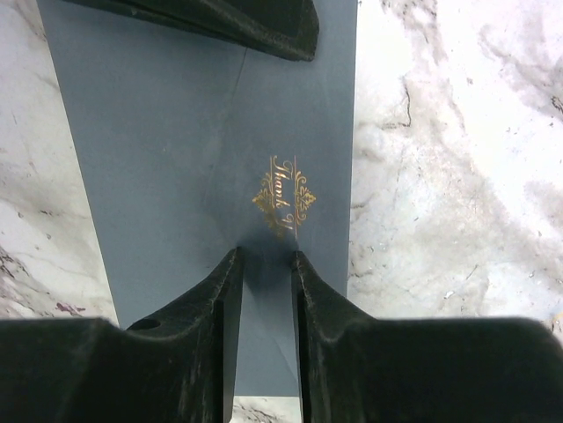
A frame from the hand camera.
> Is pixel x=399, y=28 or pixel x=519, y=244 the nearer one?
pixel x=399, y=28
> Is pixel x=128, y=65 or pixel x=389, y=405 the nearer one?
pixel x=389, y=405
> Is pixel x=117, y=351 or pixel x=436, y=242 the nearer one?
pixel x=117, y=351
